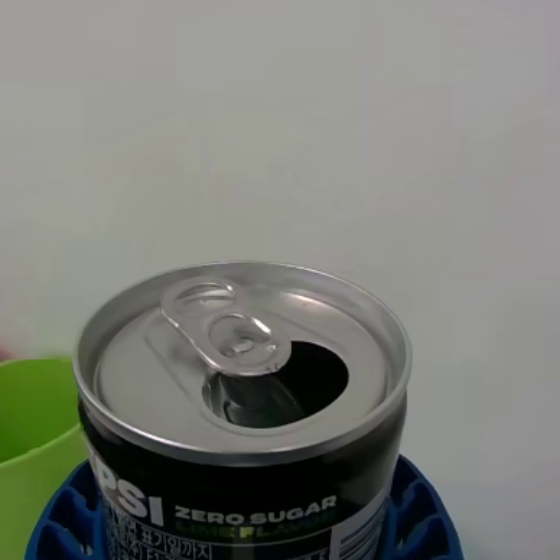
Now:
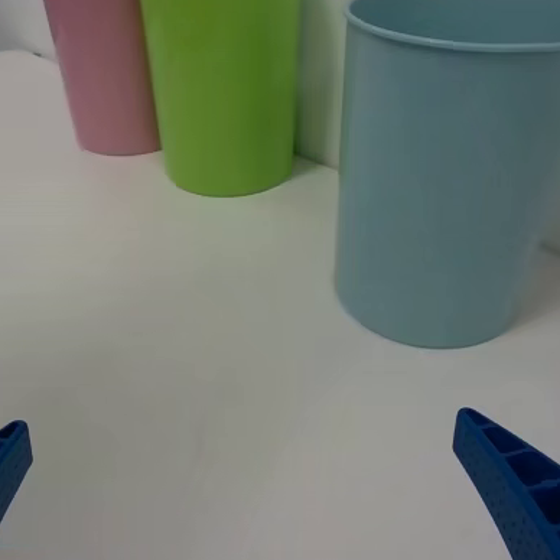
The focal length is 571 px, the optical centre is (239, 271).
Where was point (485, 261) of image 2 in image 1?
out of view
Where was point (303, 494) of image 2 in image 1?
out of view
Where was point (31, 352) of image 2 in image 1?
out of view
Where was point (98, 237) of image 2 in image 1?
out of view
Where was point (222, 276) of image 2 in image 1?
out of view
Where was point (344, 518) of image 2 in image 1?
out of view
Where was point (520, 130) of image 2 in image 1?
out of view
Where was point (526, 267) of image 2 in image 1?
out of view
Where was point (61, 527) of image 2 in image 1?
out of view
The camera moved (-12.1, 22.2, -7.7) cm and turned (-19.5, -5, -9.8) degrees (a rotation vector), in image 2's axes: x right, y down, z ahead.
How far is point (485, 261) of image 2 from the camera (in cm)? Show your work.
Match in image 1: out of view, so can't triangulate
Depth ≈ 37.6 cm
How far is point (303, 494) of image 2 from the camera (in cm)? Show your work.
Match in image 1: out of view, so can't triangulate
Depth ≈ 33.3 cm
